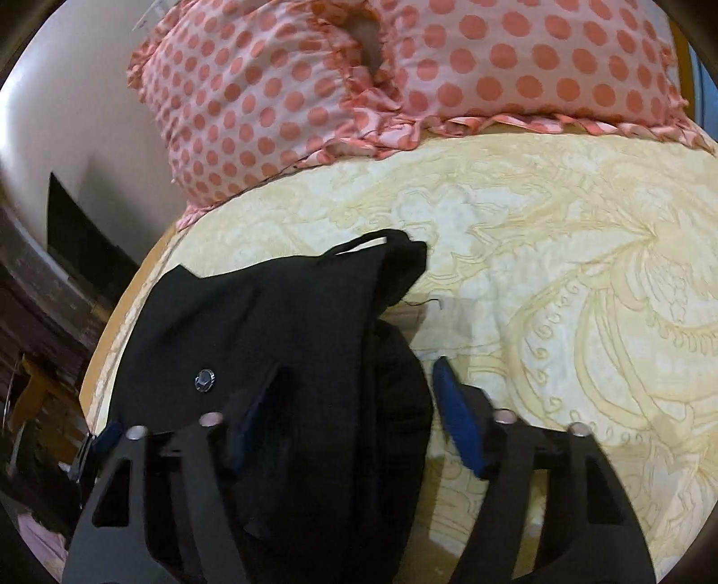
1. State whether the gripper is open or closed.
The gripper is open, with its two jaws spread apart.
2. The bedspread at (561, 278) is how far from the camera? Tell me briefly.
The z-distance from the camera to the bedspread at (561, 278) is 4.5 inches.
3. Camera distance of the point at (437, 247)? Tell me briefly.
The z-distance from the camera to the point at (437, 247) is 6.4 inches.
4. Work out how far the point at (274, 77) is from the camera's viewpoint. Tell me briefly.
Measured from the camera, the point at (274, 77) is 10.7 inches away.
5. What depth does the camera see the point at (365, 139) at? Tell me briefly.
Measured from the camera, the point at (365, 139) is 10.9 inches away.
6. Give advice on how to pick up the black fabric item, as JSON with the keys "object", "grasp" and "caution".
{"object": "black fabric item", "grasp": "pinch a raised fold of the cloth and lift slowly", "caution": "avoid catching the bed cover underneath"}
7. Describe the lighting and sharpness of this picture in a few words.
Indoor light, slightly soft and grainy
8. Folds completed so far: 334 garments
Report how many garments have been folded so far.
So far, 334 garments have been folded.
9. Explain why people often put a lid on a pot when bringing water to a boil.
A lid traps heat and steam, so the water boils sooner and less energy is wasted.
